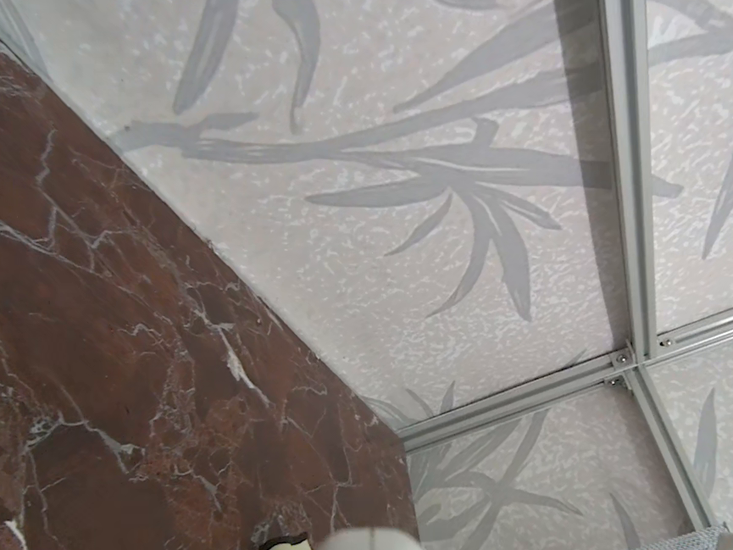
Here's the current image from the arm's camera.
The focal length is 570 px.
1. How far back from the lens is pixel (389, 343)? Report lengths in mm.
752 mm
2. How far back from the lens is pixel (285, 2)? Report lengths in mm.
445 mm
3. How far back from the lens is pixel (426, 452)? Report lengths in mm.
899 mm
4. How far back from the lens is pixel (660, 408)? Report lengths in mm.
758 mm
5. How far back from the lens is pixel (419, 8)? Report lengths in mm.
460 mm
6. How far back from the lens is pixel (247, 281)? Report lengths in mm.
617 mm
